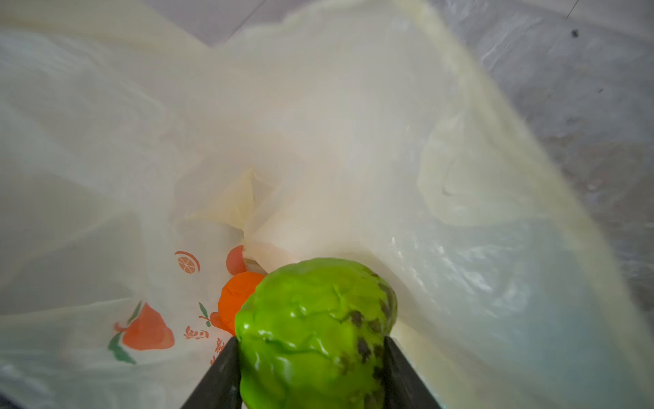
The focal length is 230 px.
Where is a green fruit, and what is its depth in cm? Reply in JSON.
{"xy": [315, 319], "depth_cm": 7.2}
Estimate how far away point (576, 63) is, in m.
0.289
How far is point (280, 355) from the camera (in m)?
0.069
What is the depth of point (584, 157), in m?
0.256
